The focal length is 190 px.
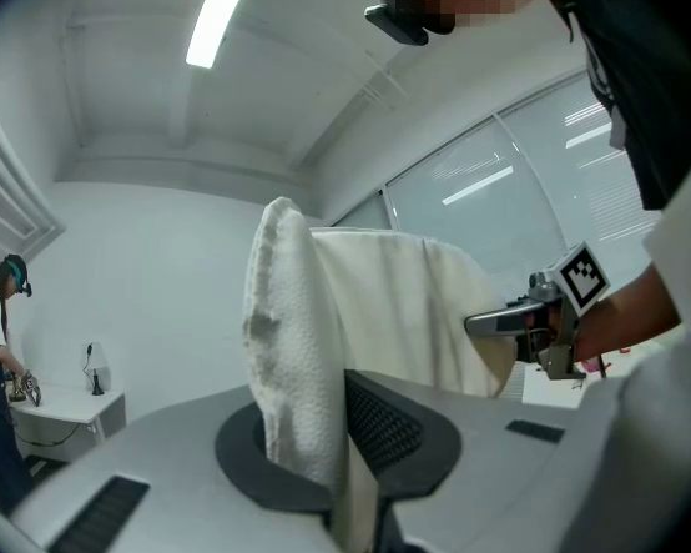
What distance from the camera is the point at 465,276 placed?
23.3 centimetres

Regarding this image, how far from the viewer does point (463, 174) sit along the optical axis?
1.248 meters

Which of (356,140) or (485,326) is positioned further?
(356,140)

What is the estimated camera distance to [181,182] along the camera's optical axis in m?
1.538

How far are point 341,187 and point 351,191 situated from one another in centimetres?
21.3

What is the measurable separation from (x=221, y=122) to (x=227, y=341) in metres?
2.534

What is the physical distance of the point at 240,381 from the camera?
4.602 feet

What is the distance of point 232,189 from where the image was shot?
195.1 cm

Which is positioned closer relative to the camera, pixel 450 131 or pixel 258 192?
pixel 450 131

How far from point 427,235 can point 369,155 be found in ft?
3.969

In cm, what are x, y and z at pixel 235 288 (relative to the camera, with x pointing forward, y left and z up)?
(159.7, 103.4, -11.8)

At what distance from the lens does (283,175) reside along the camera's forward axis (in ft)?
7.923

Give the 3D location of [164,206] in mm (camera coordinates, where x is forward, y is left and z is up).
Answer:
(1290, 1728, 684)

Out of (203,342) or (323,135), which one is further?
(323,135)

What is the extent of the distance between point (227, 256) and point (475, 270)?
6.302 feet

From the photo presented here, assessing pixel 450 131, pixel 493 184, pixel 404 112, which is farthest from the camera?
pixel 404 112

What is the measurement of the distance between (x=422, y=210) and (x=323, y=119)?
1706 mm

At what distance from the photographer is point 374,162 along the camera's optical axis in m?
1.895

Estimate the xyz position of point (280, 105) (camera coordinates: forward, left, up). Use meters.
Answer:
(1.713, 0.745, 2.057)

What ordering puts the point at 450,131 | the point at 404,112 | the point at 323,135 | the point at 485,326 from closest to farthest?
1. the point at 485,326
2. the point at 450,131
3. the point at 404,112
4. the point at 323,135

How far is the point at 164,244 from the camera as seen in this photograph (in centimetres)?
125.3

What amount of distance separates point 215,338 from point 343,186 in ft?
7.181

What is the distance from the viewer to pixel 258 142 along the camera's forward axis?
213.9cm
